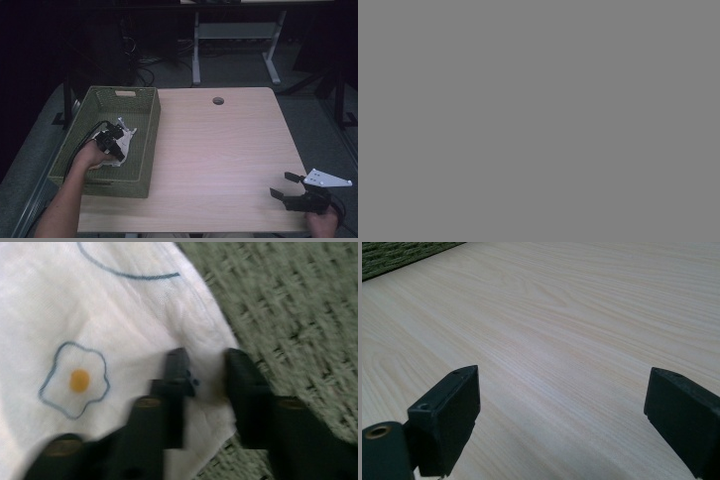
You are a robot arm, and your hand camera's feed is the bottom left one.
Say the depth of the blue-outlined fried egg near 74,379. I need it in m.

About 0.098 m.

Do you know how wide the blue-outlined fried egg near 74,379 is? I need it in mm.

About 25 mm.

